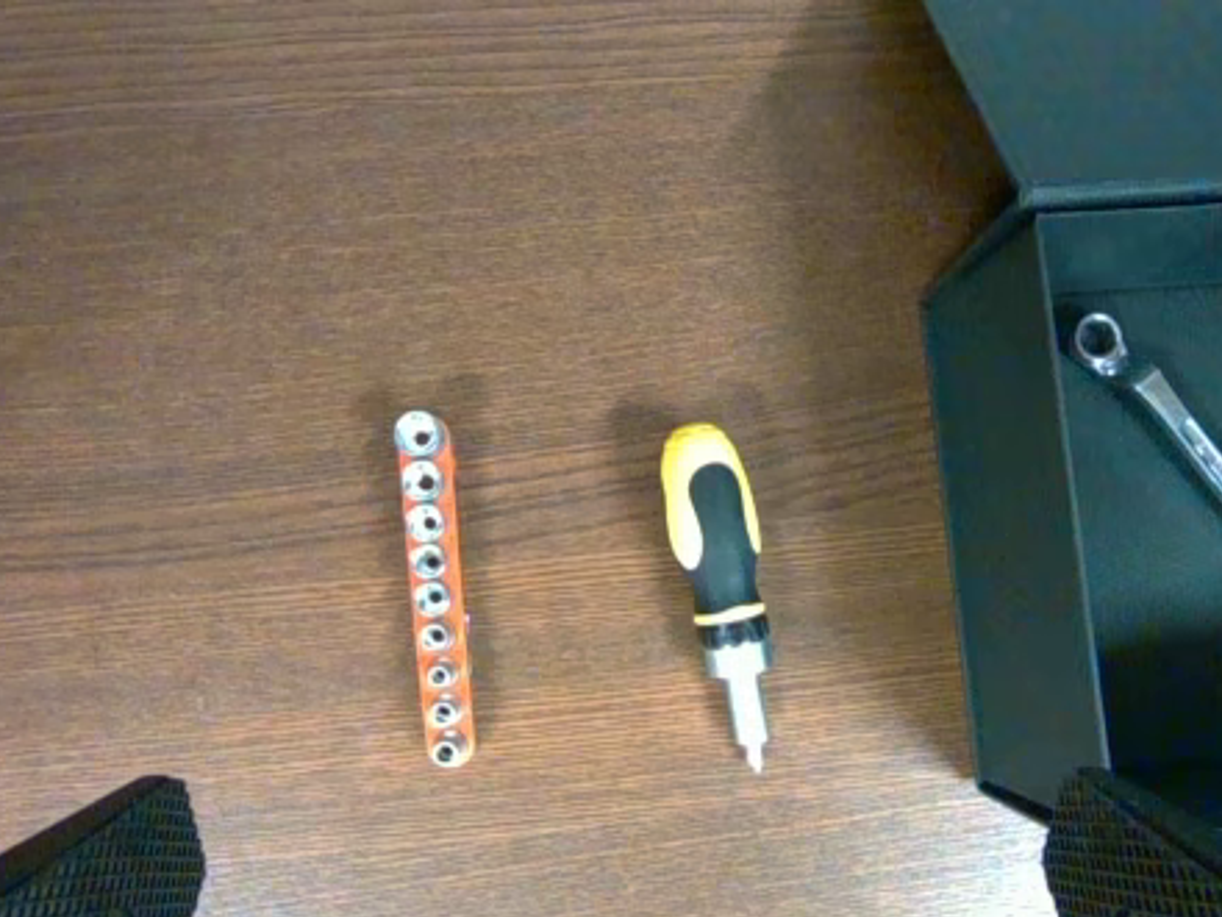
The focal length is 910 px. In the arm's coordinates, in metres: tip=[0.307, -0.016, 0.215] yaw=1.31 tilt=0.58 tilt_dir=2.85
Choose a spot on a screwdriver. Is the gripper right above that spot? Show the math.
Screwdriver: pixel (712, 512)
Where the gripper would land: (612, 677)
Gap right in the image ≈ 0.032 m
Gap up in the image ≈ 0.055 m
Image right, in the arm's axes = (cos(yaw), sin(yaw)) = (cos(1.31), sin(1.31)) = (0.258, 0.966)
Image up, in the arm's axes = (-sin(yaw), cos(yaw)) = (-0.966, 0.258)
Move = gap right · image right + gap up · image up = 0.032 · (0.258, 0.966) + 0.055 · (-0.966, 0.258) = (-0.045, 0.045) m
New position = tip + move = (0.307, -0.016) + (-0.045, 0.045) = (0.262, 0.029) m
Length of the move = √((-0.045)² + 0.045²) = 0.064 m
Lined up (within 0.02 m)? 0.064 ≥ 0.02, so no
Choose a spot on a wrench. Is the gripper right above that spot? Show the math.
Wrench: pixel (1137, 379)
Where the gripper would land: (612, 677)
Gap right in the image ≈ 0.188 m
Gap up in the image ≈ 0.108 m
Image right, in the arm's axes = (cos(yaw), sin(yaw)) = (cos(1.31), sin(1.31)) = (0.258, 0.966)
Image up, in the arm's axes = (-sin(yaw), cos(yaw)) = (-0.966, 0.258)
Move = gap right · image right + gap up · image up = 0.188 · (0.258, 0.966) + 0.108 · (-0.966, 0.258) = (-0.056, 0.209) m
New position = tip + move = (0.307, -0.016) + (-0.056, 0.209) = (0.251, 0.193) m
Length of the move = √((-0.056)² + 0.209²) = 0.216 m
Lined up (within 0.02 m)? 0.216 ≥ 0.02, so no
